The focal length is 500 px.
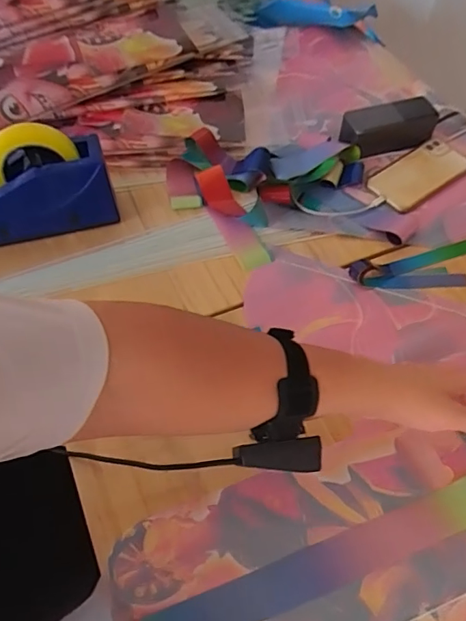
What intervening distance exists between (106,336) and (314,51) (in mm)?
790

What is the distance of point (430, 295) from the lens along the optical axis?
1.998ft

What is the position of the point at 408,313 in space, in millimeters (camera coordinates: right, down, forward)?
(204, 5, 590)

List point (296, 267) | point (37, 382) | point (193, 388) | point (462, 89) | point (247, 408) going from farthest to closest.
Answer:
point (462, 89) → point (296, 267) → point (247, 408) → point (193, 388) → point (37, 382)

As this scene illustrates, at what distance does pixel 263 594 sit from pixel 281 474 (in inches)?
4.21

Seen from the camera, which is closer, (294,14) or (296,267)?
(296,267)

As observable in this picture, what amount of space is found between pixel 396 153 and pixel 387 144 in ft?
0.066

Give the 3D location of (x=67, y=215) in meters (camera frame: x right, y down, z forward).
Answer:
(-0.211, -0.119, 0.633)

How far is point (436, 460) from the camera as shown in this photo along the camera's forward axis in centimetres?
48.6

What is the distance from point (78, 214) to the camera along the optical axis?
0.637m

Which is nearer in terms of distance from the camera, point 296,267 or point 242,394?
point 242,394

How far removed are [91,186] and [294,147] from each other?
31.1cm

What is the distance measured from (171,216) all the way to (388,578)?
500 millimetres

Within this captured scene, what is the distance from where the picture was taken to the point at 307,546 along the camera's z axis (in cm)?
43.6

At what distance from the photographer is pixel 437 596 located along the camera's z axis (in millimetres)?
415

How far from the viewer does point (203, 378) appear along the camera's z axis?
12.89 inches

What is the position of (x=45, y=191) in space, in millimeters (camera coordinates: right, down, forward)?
(-225, -141, 598)

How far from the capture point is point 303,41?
36.53 inches

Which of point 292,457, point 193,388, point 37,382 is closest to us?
point 37,382

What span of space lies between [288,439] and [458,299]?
32.7 centimetres

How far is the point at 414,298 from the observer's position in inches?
23.82

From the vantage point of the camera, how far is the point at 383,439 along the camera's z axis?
500mm
